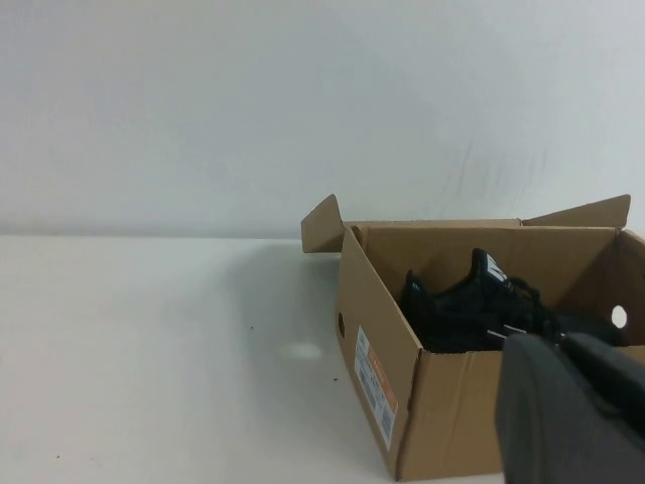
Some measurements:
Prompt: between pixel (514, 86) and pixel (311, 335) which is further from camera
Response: pixel (514, 86)

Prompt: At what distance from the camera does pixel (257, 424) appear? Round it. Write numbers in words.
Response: fifty-two centimetres

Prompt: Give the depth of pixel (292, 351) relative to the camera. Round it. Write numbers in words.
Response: sixty-two centimetres

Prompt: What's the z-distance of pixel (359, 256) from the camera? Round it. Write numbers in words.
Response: fifty-six centimetres

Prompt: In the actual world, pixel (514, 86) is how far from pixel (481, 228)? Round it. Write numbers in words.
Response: twenty-eight centimetres

